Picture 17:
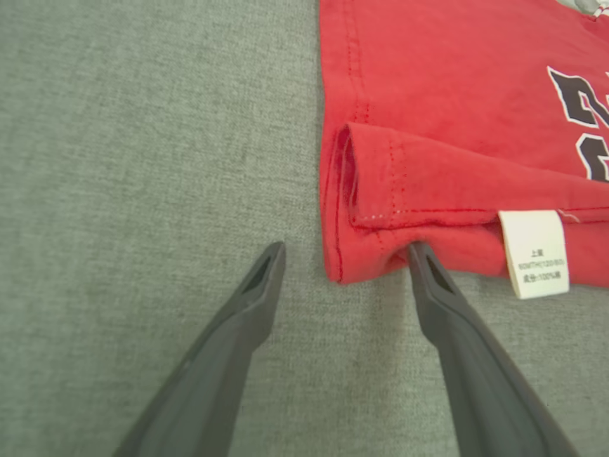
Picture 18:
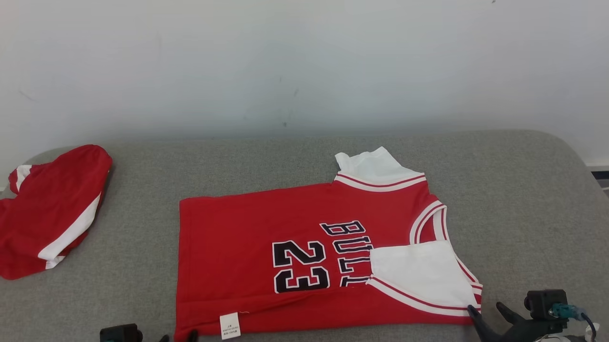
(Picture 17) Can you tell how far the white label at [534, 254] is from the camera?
About 9.7 centimetres.
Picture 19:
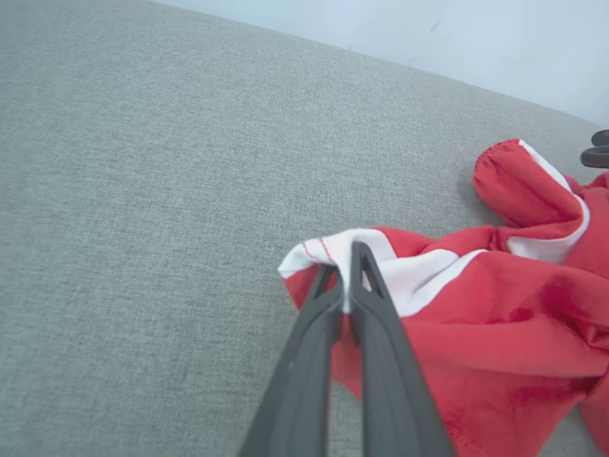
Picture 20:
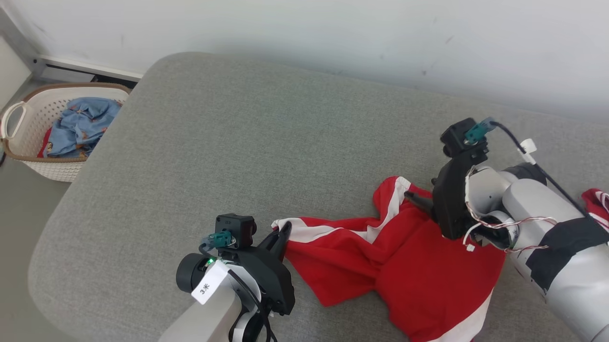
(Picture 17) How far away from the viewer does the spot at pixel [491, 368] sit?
The depth is 5.8 centimetres.
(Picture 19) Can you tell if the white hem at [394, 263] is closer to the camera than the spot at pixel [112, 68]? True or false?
true
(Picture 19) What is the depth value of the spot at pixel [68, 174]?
Looks like 17.0 centimetres.
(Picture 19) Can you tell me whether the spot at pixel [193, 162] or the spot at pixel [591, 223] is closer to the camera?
Closer: the spot at pixel [591, 223]
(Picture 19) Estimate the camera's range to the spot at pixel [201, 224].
It's roughly 16.3 centimetres from the lens.
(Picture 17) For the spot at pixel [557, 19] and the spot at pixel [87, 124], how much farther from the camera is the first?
10.6 centimetres.
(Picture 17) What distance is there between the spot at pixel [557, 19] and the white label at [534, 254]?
Just about 22.3 centimetres.
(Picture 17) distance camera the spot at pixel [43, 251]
Approximately 8.5 centimetres.
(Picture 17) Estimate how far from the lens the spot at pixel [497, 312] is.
About 10.7 centimetres from the camera.
